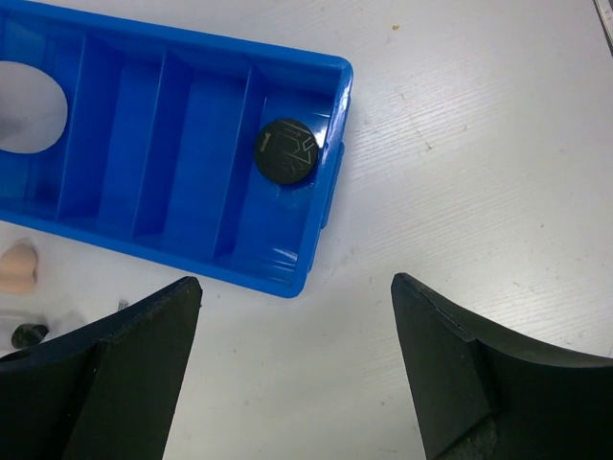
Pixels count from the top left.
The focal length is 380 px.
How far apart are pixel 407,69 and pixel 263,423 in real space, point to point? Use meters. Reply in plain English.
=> Pixel 407,69 and pixel 263,423 sit about 0.403 meters from each other.
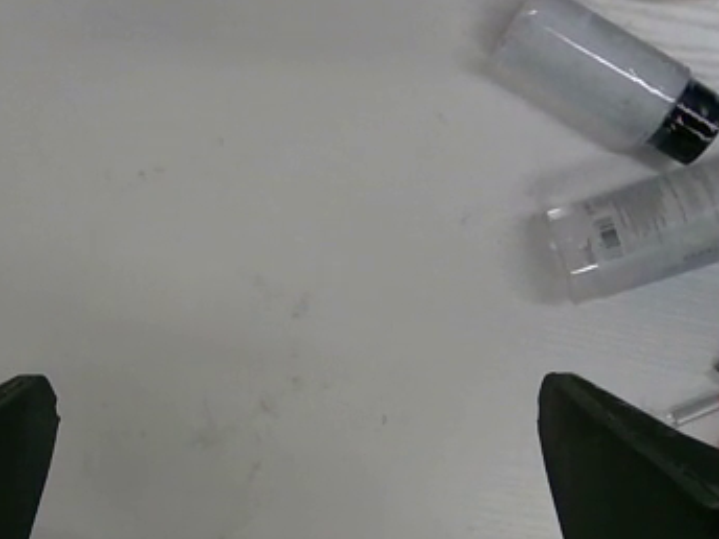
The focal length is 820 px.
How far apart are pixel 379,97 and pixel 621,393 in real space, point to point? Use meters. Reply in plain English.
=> Pixel 379,97 and pixel 621,393 sit about 0.170 meters from each other.
